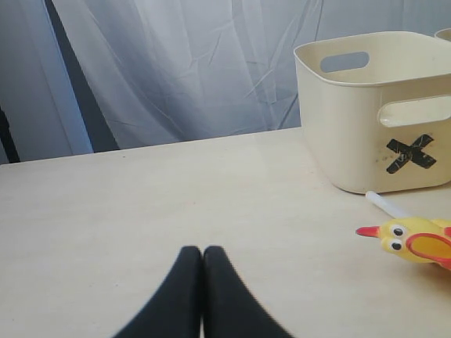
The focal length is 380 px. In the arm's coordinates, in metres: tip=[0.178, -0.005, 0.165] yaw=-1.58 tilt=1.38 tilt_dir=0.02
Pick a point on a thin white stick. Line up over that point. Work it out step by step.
Thin white stick: at (373, 197)
Going straight down, the gripper lands: below the picture
Offset right in the picture: about 0.178 m
Offset up in the picture: about 0.288 m
Picture right, in the arm's axes = (cos(yaw), sin(yaw)) = (cos(-1.58), sin(-1.58)) = (-0.009, -1.000)
Picture up, in the arm's axes = (-sin(yaw), cos(yaw)) = (1.000, -0.009)
Move = offset right * picture right + offset up * picture up = 0.178 * (-0.009, -1.000) + 0.288 * (1.000, -0.009) = (0.286, -0.181) m
New position = tip + move = (0.178, -0.005) + (0.286, -0.181) = (0.464, -0.186) m
Distance to move = sqrt(0.286^2 + (-0.181)^2) = 0.338 m
Lined up already (within 0.02 m)? 0.338 >= 0.02, so no
